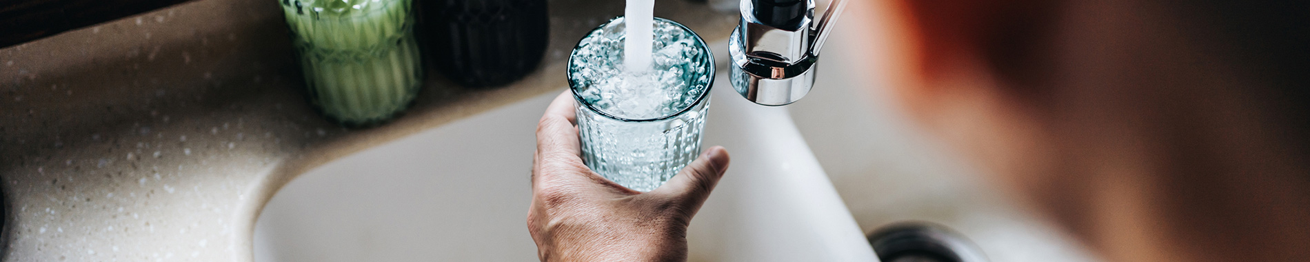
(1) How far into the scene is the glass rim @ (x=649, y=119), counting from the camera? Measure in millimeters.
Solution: ~542 mm
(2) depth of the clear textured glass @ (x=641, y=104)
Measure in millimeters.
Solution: ~554 mm
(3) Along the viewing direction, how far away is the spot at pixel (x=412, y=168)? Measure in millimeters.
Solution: ~757 mm
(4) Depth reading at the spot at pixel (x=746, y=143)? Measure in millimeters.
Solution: ~789 mm
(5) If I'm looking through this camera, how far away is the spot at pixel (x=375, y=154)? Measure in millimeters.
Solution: ~739 mm
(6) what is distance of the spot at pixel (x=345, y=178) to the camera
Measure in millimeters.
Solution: ~735 mm
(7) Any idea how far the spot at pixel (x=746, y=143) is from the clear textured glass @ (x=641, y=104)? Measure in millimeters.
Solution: ~250 mm
